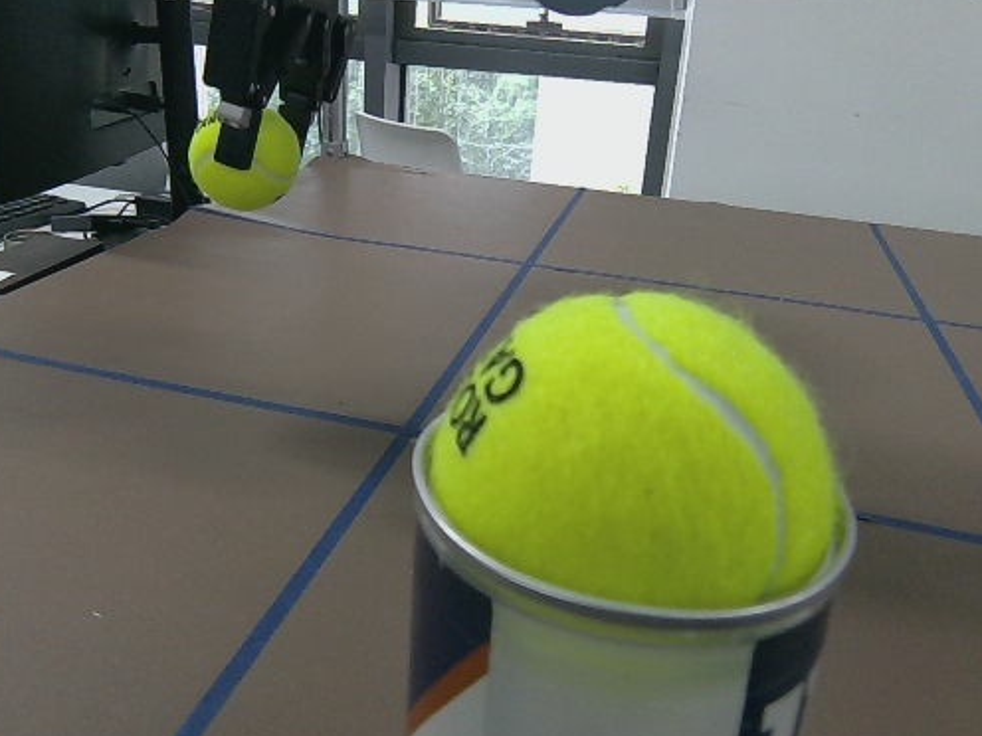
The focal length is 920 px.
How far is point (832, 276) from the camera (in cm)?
101.4
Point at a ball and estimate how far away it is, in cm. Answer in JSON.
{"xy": [630, 454], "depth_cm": 13.3}
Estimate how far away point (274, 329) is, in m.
0.757
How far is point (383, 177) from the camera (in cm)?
129.9
